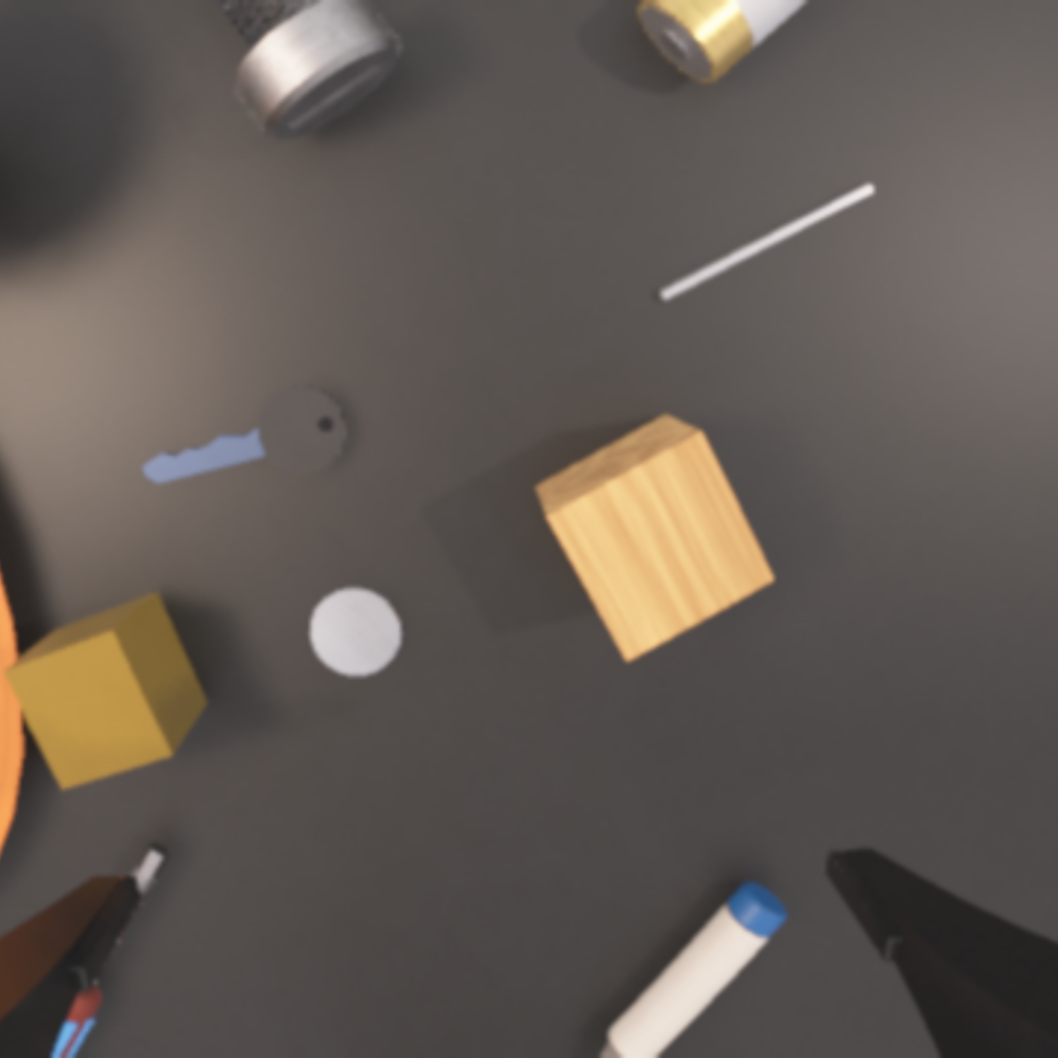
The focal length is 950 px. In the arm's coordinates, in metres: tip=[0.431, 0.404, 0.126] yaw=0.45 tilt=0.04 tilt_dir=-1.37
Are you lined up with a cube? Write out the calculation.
Cube: at (653, 533)
Spot straight below the gripper: (478, 633)
Error right in the image ≈ 0.038 m
Error up in the image ≈ 0.034 m
Image right, in the arm's axes = (cos(yaw), sin(yaw)) = (cos(0.45), sin(0.45)) = (0.900, 0.435)
Image up, in the arm's axes = (-sin(yaw), cos(yaw)) = (-0.435, 0.900)
Move = error right * image right + error up * image up = 0.038 * (0.900, 0.435) + 0.034 * (-0.435, 0.900) = (0.019, 0.047) m
Goal = tip + move = (0.431, 0.404) + (0.019, 0.047) = (0.450, 0.451) m
Length of the move = sqrt(0.019^2 + 0.047^2) = 0.051 m
Lined up (within 0.02 m)? 0.051 >= 0.02, so no
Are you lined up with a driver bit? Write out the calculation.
Driver bit: at (765, 242)
Spot straight below the gripper: (478, 633)
Error right in the image ≈ 0.075 m
Error up in the image ≈ 0.100 m
Image right, in the arm's axes = (cos(yaw), sin(yaw)) = (cos(0.45), sin(0.45)) = (0.900, 0.435)
Image up, in the arm's axes = (-sin(yaw), cos(yaw)) = (-0.435, 0.900)
Move = error right * image right + error up * image up = 0.075 * (0.900, 0.435) + 0.100 * (-0.435, 0.900) = (0.024, 0.123) m
Goal = tip + move = (0.431, 0.404) + (0.024, 0.123) = (0.455, 0.527) m
Length of the move = sqrt(0.024^2 + 0.123^2) = 0.125 m
Lined up (within 0.02 m)? 0.125 >= 0.02, so no
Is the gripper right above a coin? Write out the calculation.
Coin: at (357, 630)
Spot straight below the gripper: (478, 633)
Error right in the image ≈ -0.032 m
Error up in the image ≈ 0.002 m
Image right, in the arm's axes = (cos(yaw), sin(yaw)) = (cos(0.45), sin(0.45)) = (0.900, 0.435)
Image up, in the arm's axes = (-sin(yaw), cos(yaw)) = (-0.435, 0.900)
Move = error right * image right + error up * image up = -0.032 * (0.900, 0.435) + 0.002 * (-0.435, 0.900) = (-0.030, -0.012) m
Goal = tip + move = (0.431, 0.404) + (-0.030, -0.012) = (0.401, 0.392) m
Length of the move = sqrt((-0.030)^2 + (-0.012)^2) = 0.032 m
Lined up (within 0.02 m)? 0.032 >= 0.02, so no
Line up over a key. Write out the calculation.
Key: at (274, 439)
Spot straight below the gripper: (478, 633)
Error right in the image ≈ -0.049 m
Error up in the image ≈ 0.054 m
Image right, in the arm's axes = (cos(yaw), sin(yaw)) = (cos(0.45), sin(0.45)) = (0.900, 0.435)
Image up, in the arm's axes = (-sin(yaw), cos(yaw)) = (-0.435, 0.900)
Move = error right * image right + error up * image up = -0.049 * (0.900, 0.435) + 0.054 * (-0.435, 0.900) = (-0.068, 0.027) m
Goal = tip + move = (0.431, 0.404) + (-0.068, 0.027) = (0.363, 0.431) m
Length of the move = sqrt((-0.068)^2 + 0.027^2) = 0.073 m
Lined up already (within 0.02 m)? 0.073 >= 0.02, so no
